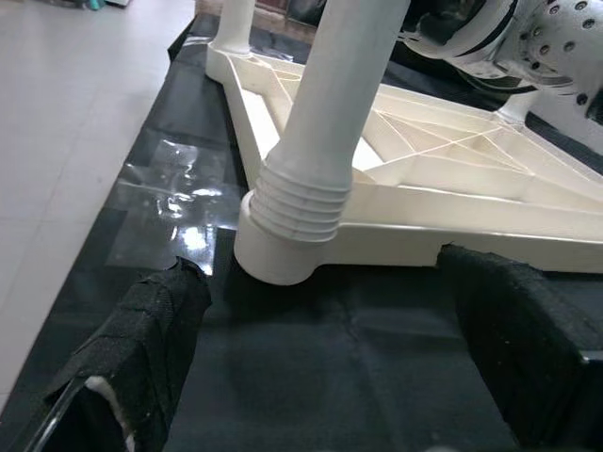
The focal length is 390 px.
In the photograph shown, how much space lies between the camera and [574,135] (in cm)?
82.3

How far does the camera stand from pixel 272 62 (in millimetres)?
435

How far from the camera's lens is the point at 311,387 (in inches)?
6.49

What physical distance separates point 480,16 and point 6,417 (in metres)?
0.27

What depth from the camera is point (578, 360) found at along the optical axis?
0.193 ft

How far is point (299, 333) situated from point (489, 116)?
531mm

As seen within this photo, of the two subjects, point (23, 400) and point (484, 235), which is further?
point (484, 235)

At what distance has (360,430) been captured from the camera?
156mm

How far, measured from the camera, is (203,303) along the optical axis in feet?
0.32

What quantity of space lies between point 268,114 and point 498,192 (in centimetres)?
25.5

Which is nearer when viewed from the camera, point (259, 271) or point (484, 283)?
point (484, 283)

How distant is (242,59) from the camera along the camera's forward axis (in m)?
0.42

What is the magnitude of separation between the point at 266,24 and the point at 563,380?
3.575 feet

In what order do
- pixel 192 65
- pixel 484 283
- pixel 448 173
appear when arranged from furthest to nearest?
pixel 192 65 → pixel 448 173 → pixel 484 283

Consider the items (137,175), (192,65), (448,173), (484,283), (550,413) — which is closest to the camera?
(550,413)

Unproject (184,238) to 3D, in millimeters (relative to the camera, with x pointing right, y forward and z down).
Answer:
(-68, 216, 8)

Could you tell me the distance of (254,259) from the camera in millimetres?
200

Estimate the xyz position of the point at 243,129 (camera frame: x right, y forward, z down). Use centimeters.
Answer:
(-4.9, 30.6, -7.7)

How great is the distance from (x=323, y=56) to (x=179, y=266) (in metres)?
0.11

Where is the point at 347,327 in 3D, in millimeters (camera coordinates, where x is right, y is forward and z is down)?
(23, 198, 54)

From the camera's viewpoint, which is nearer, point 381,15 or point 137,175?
point 381,15

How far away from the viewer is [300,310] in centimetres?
19.8

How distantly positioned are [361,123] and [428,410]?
0.440 ft
